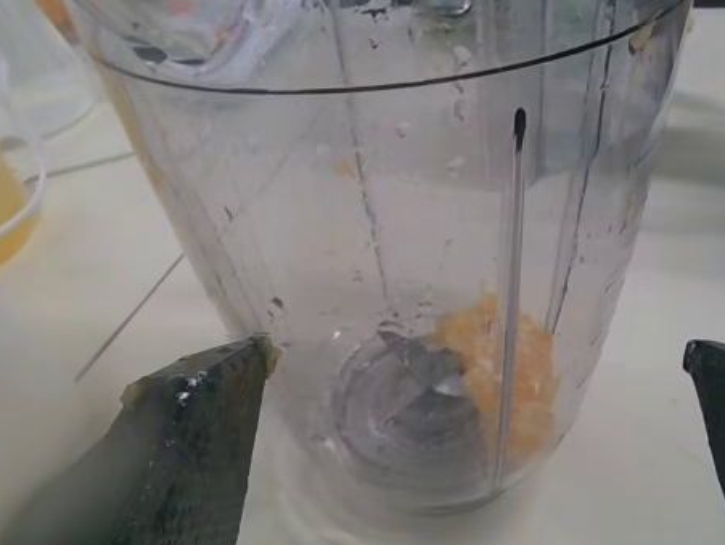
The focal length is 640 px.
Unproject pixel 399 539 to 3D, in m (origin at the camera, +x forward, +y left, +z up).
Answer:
(0.205, -0.012, -0.089)

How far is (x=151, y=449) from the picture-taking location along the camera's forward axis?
0.211ft

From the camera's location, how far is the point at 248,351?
3.86 inches

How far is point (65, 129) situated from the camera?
0.465 metres

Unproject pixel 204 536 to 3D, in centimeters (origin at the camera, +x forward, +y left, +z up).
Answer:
(7.2, 1.8, -3.0)

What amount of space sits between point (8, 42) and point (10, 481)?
0.349m

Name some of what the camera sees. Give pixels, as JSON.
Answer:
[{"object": "blades", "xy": [423, 367]}]

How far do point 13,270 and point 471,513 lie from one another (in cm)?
29.4

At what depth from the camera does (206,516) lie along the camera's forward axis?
0.239ft

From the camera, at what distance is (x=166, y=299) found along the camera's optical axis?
0.326m

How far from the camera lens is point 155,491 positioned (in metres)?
0.061

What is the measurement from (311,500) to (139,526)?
17.6 centimetres

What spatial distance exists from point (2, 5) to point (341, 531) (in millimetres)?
416

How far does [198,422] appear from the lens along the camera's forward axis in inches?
2.88

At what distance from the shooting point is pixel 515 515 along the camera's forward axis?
7.98 inches
